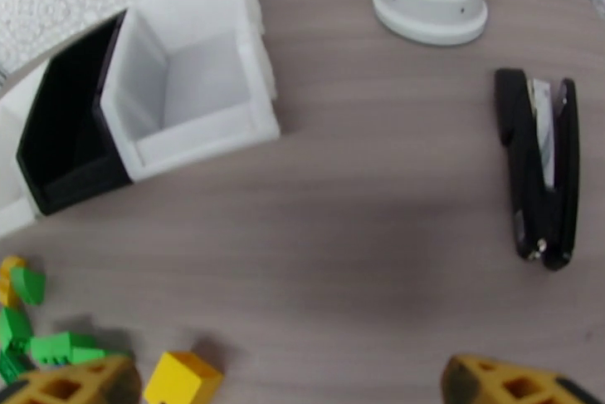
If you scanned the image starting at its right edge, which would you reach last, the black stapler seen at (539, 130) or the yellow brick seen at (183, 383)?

The yellow brick

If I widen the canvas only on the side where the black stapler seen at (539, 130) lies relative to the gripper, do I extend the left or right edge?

Right

